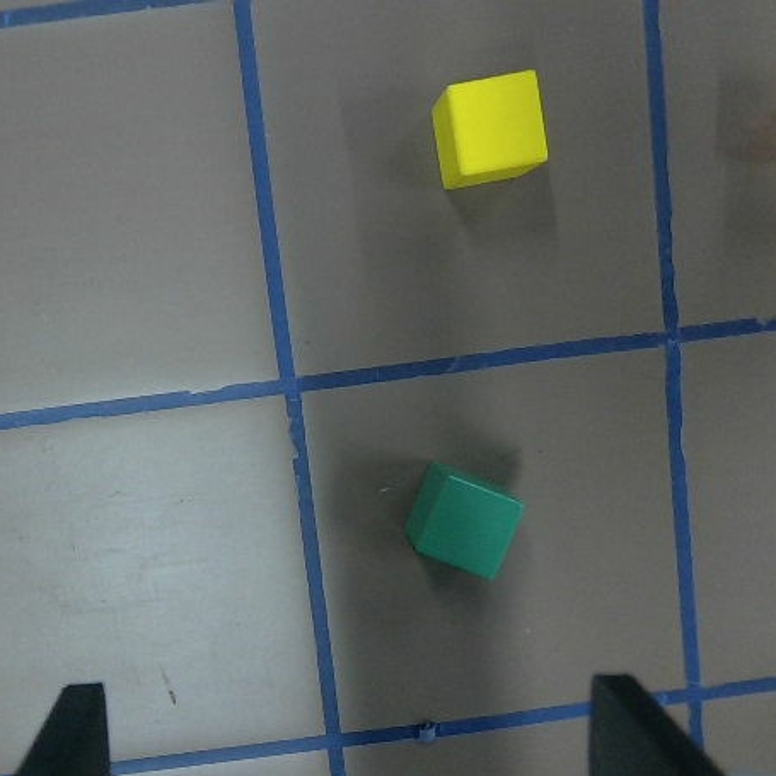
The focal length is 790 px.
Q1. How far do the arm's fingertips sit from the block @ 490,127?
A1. 14in

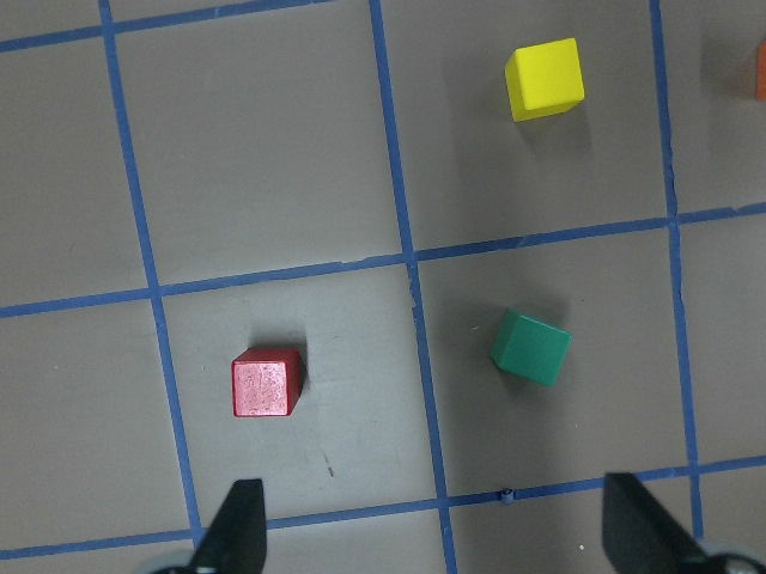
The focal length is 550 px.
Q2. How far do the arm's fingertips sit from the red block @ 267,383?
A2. 13in

